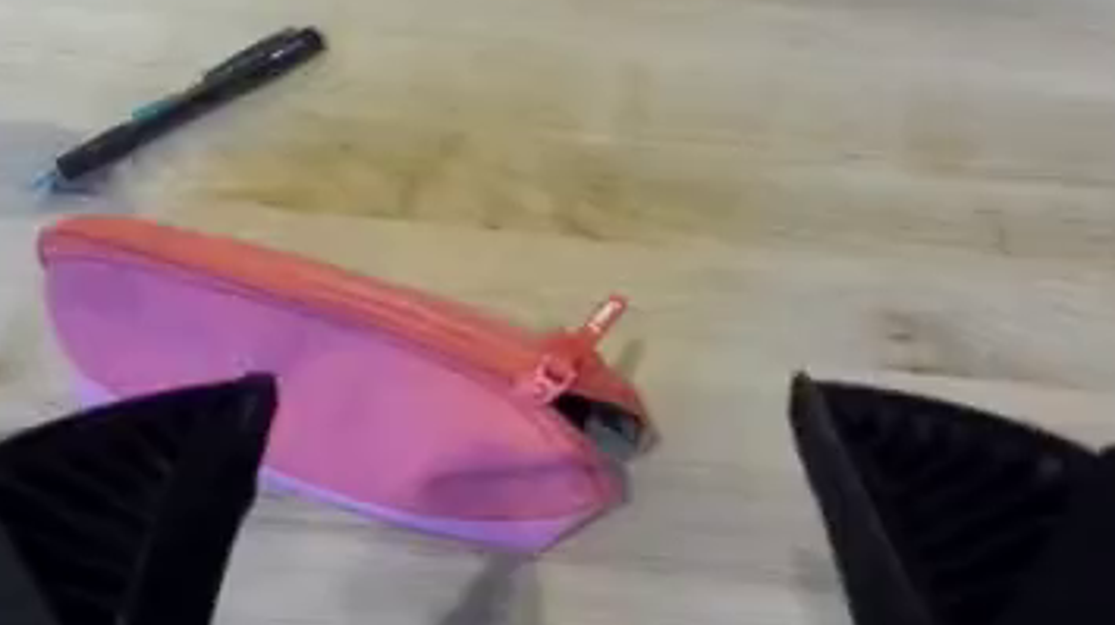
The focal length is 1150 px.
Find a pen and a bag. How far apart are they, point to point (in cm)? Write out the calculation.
Pen: at (296, 45), depth ≈ 51.5 cm
Bag: at (463, 422), depth ≈ 38.8 cm
Difference across the image ≈ 17.5 cm
Depth difference = 51.5 − 38.8 = 12.7 cm
Total distance = √(difference across the image² + depth difference²) = √(17.5² + 12.7²) = 21.6 cm
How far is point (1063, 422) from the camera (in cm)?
46.3
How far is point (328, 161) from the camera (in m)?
0.505
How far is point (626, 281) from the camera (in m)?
0.484
